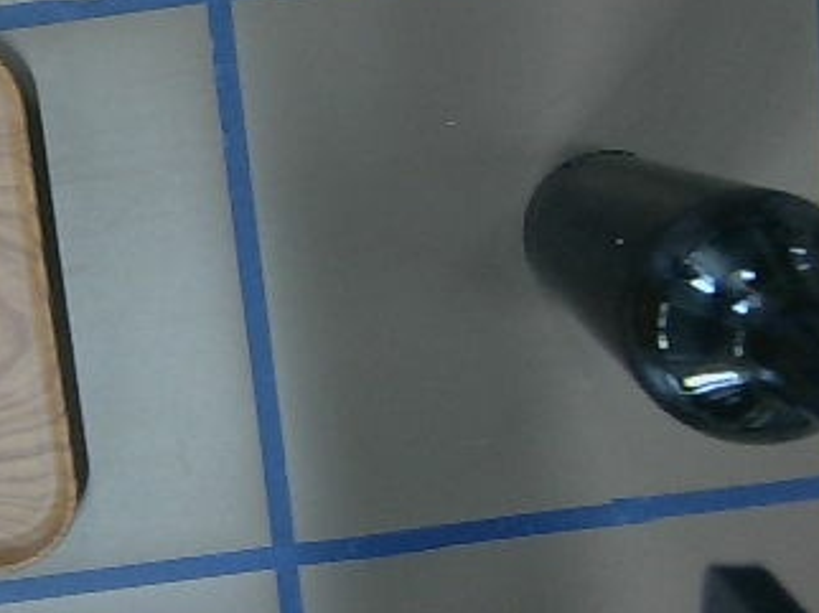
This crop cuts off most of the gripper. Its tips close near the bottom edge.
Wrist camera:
### How far does the TCP still need to travel forward to reach the level of the bottle at column 736, row 298, in inches?
6.2

### Please give the horizontal and the vertical move that line up the jaws with the bottle at column 736, row 298. Give it in inches. Use signs: + is right and up.
[+4.6, +0.3]

